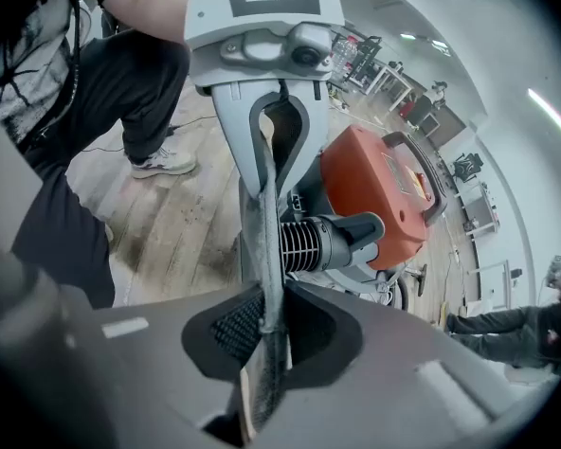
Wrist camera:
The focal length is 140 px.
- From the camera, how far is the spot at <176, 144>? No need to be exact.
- Around 471 millimeters.
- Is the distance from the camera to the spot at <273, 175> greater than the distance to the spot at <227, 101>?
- Yes.
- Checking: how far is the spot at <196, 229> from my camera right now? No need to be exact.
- Around 422 millimeters.
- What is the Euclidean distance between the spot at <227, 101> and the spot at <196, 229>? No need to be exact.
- Around 425 millimeters.
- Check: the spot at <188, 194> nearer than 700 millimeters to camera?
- Yes.
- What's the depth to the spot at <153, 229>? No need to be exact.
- Around 372 millimeters.
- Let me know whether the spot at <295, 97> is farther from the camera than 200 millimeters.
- No.
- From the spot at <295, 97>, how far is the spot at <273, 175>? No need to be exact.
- Around 72 millimeters.
